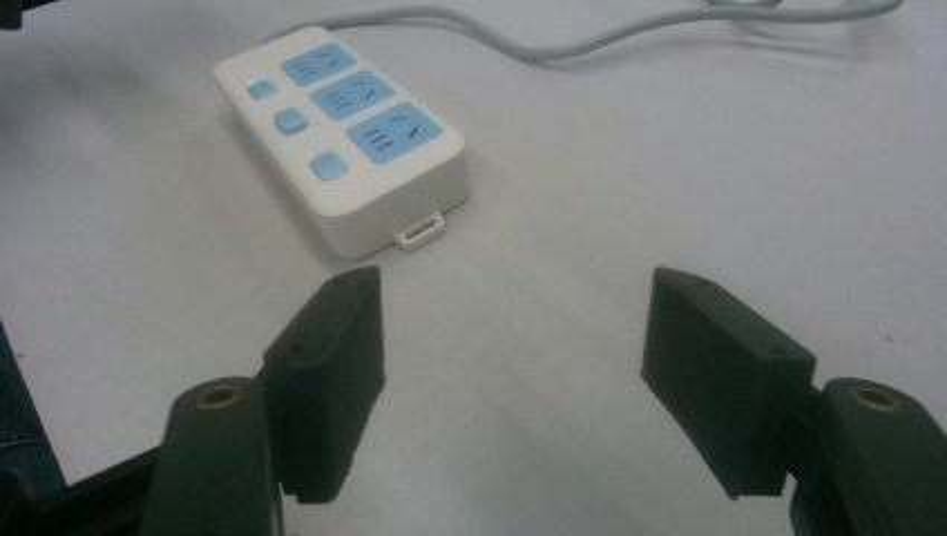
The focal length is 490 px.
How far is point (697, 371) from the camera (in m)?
0.082
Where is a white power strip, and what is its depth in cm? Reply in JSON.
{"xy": [340, 139], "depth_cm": 21.7}
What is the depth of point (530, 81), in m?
0.283
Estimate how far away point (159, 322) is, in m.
0.200
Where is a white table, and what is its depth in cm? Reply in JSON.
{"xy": [695, 182], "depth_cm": 22.1}
